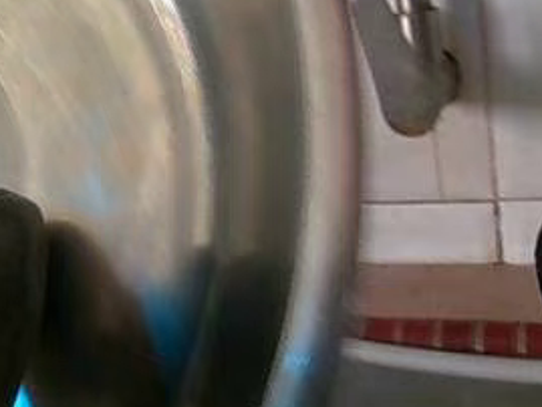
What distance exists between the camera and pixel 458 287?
0.44 meters

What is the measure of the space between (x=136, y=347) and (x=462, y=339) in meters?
0.31

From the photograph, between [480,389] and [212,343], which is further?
[480,389]

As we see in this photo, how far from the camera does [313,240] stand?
75 millimetres

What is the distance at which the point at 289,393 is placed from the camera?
0.238 feet

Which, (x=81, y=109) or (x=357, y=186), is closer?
(x=357, y=186)

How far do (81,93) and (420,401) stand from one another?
1.056 ft

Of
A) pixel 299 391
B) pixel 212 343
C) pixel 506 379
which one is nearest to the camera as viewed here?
pixel 299 391

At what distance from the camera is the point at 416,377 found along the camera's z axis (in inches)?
15.61

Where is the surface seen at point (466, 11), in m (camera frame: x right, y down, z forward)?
(0.099, -0.098, 0.414)

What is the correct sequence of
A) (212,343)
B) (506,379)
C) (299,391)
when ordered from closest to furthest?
1. (299,391)
2. (212,343)
3. (506,379)

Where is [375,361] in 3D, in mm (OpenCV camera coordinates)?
(51, 77, 402)

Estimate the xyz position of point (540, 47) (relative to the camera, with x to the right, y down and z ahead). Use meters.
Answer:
(0.134, -0.078, 0.409)

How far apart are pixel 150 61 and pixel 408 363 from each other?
0.31 m

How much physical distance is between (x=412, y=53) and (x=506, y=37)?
0.07 meters

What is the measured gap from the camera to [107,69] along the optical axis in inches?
4.53

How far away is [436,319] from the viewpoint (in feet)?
1.36

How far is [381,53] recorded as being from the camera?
368mm

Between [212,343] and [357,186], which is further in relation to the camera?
[212,343]

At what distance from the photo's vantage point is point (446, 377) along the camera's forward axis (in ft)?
1.28

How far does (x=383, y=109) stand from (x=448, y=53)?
64mm

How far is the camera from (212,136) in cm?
10.6

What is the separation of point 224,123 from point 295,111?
0.02 meters
